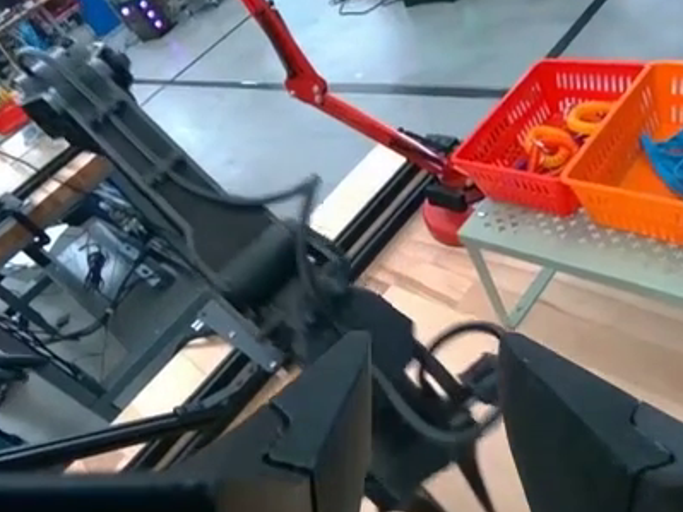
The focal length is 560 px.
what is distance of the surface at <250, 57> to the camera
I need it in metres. About 4.645m.
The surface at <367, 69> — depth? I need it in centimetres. Roughly 345.8cm from the viewpoint.
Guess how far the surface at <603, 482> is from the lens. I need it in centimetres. 6.3cm from the camera.
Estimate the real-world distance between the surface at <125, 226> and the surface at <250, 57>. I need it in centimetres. Around 244.8cm.
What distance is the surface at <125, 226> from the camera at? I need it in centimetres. Close to 272.5cm.
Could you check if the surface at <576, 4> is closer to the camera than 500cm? yes
